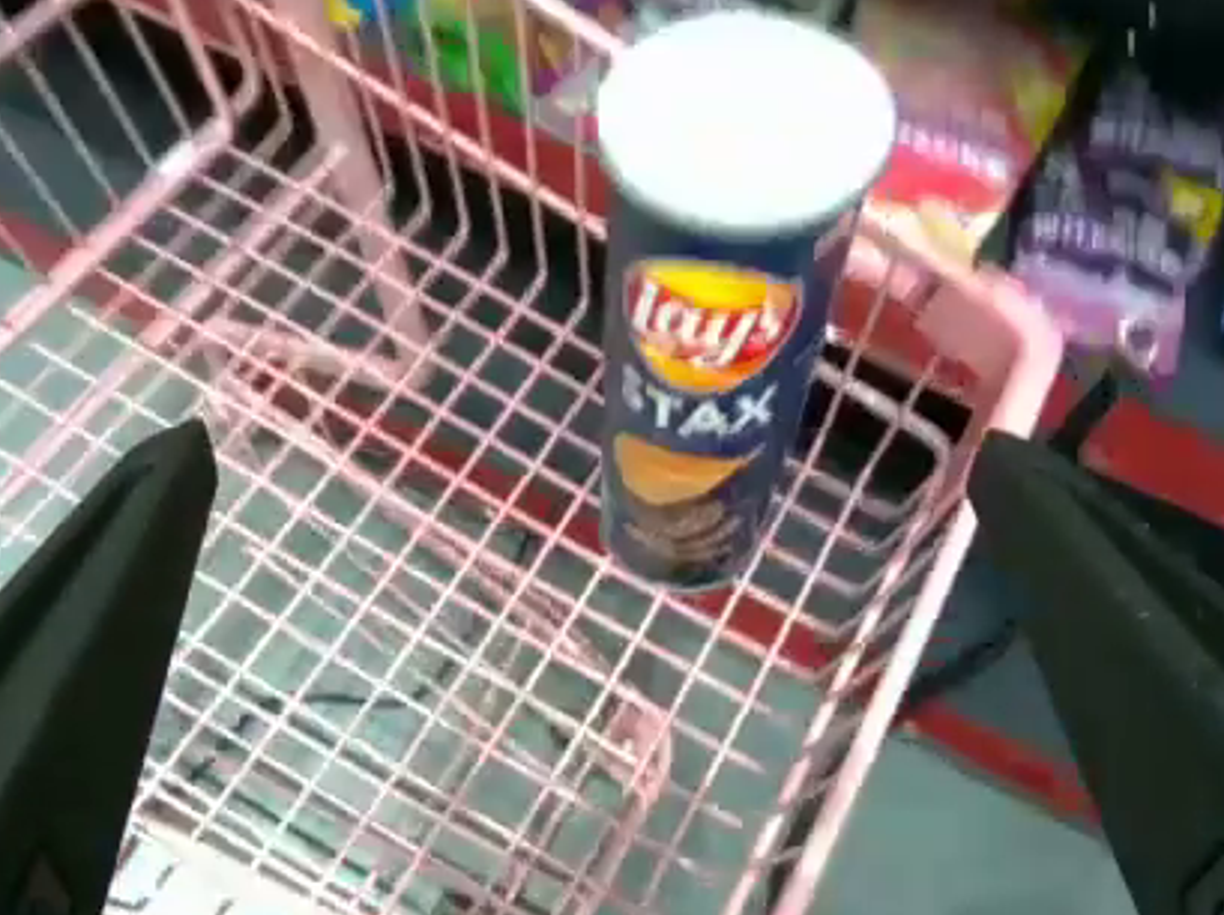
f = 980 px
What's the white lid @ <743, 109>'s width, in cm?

6.8

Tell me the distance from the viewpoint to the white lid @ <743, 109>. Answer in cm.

22.2

